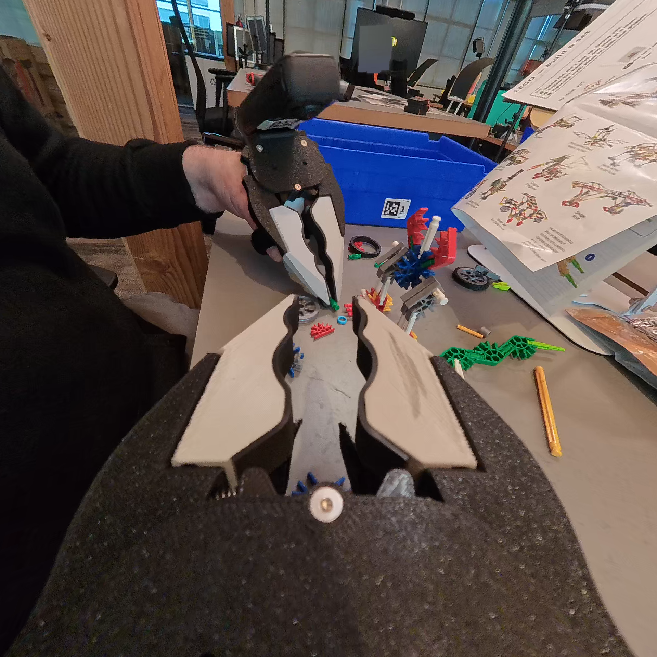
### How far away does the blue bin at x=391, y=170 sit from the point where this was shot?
0.377 metres

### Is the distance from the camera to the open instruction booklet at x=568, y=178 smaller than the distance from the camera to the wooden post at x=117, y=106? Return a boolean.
true

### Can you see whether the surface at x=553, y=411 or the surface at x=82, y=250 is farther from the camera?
the surface at x=82, y=250

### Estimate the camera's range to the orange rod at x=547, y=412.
0.217 metres

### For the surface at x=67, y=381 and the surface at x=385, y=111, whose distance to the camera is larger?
the surface at x=385, y=111

